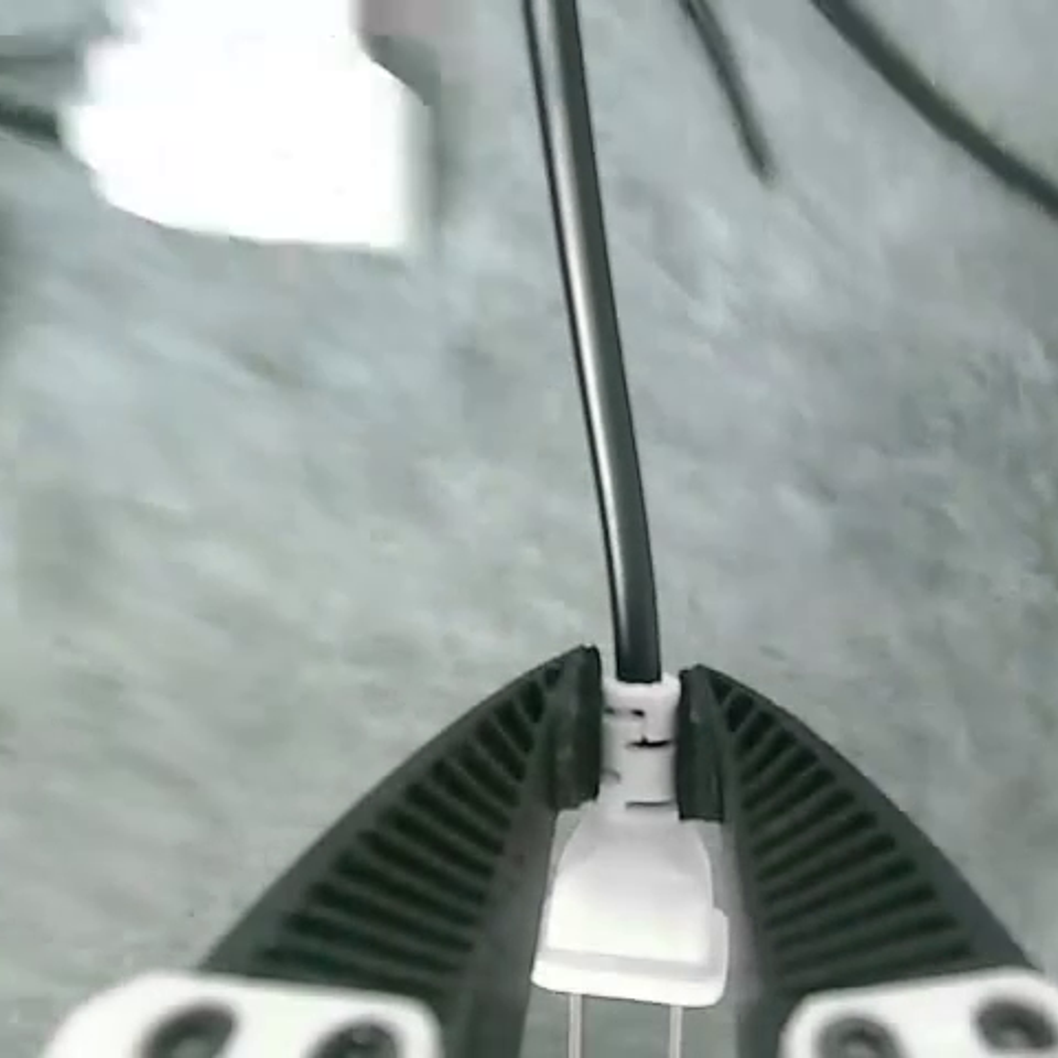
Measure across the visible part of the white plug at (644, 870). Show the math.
Actual size ≈ 4.2 cm
Edge pixels: (626, 998), (673, 678)
Size in pixels = √((673 − 626)² + (998 − 678)²) = 323 px
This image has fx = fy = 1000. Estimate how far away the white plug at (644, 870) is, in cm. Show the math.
Distance = focal length × actual size ÷ size in pixels = 1000 × 4.2 ÷ 323 = 13.0 cm
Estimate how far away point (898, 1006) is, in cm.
7.4
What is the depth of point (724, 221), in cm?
20.8
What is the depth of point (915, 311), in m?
0.214
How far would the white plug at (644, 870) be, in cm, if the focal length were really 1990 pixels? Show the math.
Distance = focal length × actual size ÷ size in pixels = 1990 × 4.2 ÷ 323 = 25.9 cm
